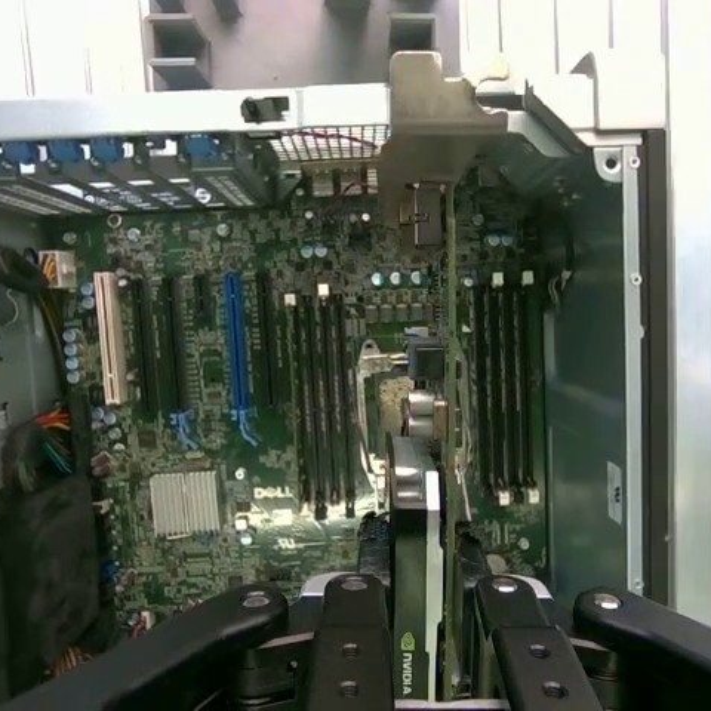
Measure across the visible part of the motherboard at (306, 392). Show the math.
Real size ~ 30.7 cm
Endpoints: (92, 422), (543, 361)
Size in pixels = sqrt((543 - 92)**2 + (422 - 361)**2) = 455 px
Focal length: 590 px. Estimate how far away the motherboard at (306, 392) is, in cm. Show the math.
Depth = focal length * real size / size in pixels = 590 * 30.7 / 455 = 39.8 cm
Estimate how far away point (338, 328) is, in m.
0.39
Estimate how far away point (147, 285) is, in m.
0.39
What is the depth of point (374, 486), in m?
0.40
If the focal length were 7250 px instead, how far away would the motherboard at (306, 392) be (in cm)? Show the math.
Depth = focal length * real size / size in pixels = 7250 * 30.7 / 455 = 489.2 cm
